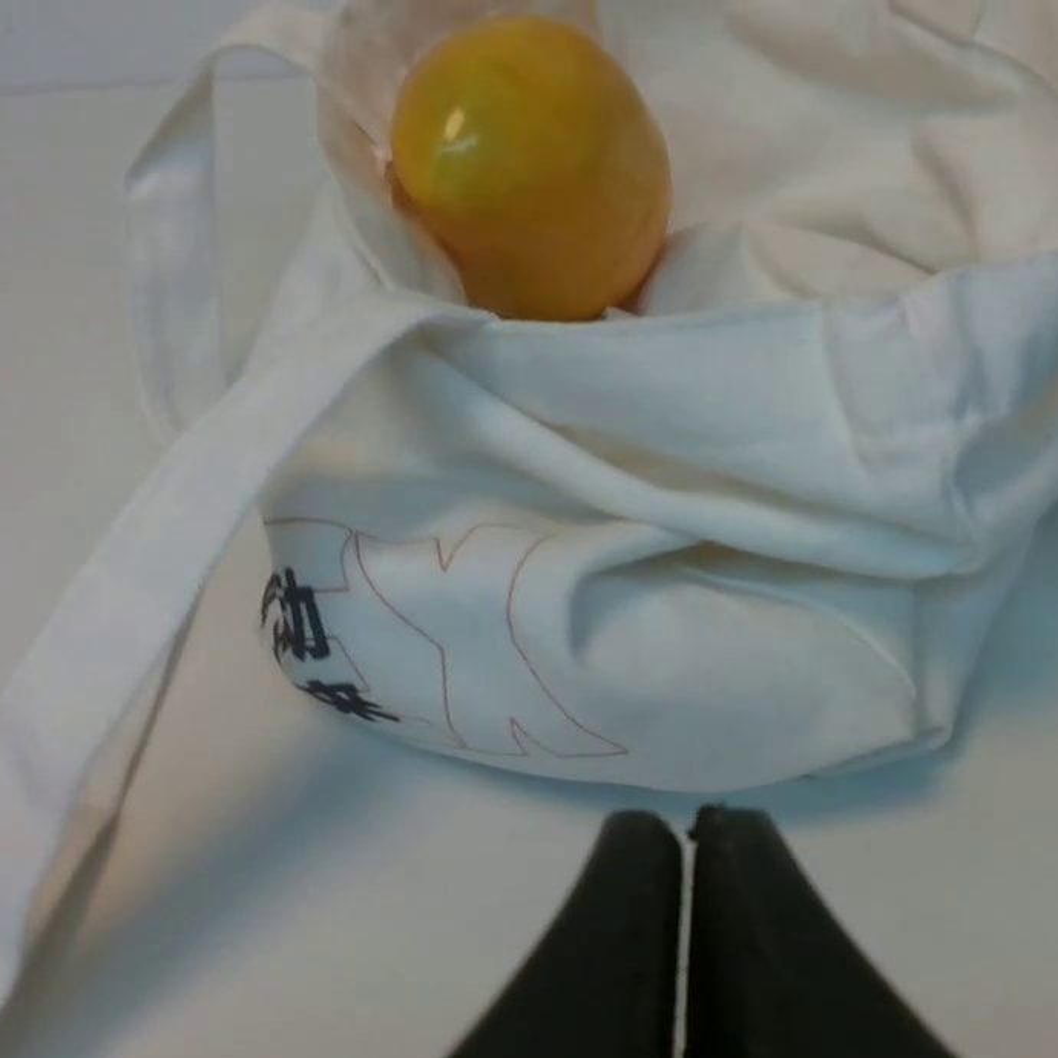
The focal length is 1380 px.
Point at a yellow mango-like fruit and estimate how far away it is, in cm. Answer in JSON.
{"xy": [531, 158], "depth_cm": 32.7}
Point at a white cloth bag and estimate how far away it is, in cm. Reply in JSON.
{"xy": [653, 531], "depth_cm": 25.6}
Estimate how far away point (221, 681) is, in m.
0.32
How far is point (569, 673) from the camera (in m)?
0.24
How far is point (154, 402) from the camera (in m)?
0.37
